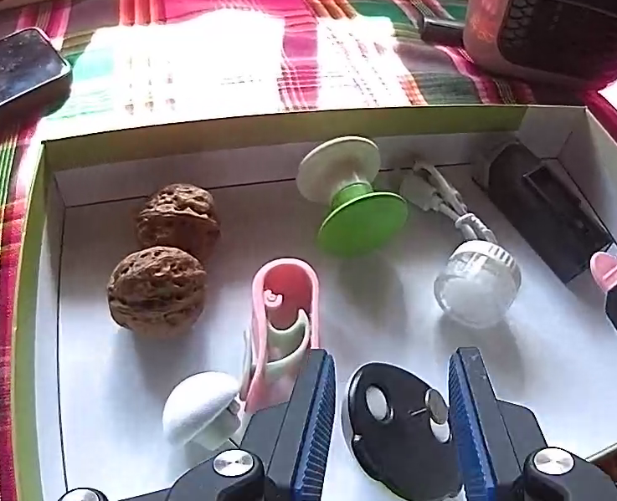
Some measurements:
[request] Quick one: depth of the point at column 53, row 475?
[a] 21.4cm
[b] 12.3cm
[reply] b
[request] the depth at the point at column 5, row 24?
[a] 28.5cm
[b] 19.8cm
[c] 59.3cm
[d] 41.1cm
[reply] a
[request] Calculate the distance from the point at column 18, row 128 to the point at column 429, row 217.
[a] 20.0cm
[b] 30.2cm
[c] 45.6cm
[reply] a
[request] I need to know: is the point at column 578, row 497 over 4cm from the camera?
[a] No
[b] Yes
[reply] b
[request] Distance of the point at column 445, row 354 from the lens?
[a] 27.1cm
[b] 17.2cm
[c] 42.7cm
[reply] b
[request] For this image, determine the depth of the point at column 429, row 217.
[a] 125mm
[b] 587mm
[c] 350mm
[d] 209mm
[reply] d
